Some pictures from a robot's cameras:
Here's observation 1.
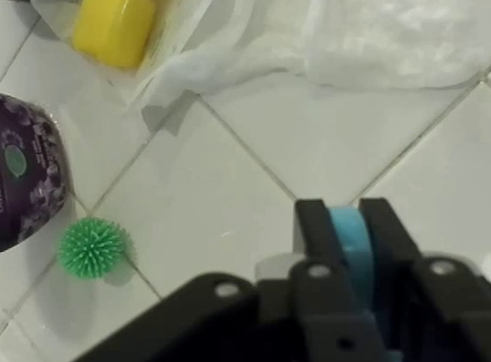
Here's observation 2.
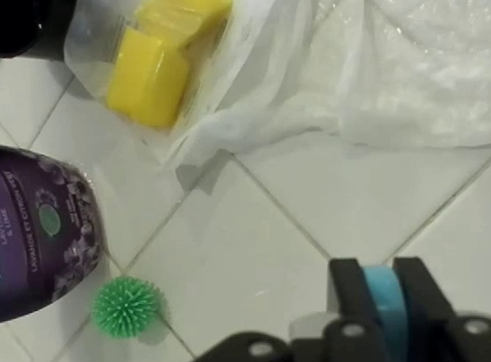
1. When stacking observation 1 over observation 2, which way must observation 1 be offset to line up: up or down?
down
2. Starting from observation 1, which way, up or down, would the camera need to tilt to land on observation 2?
up
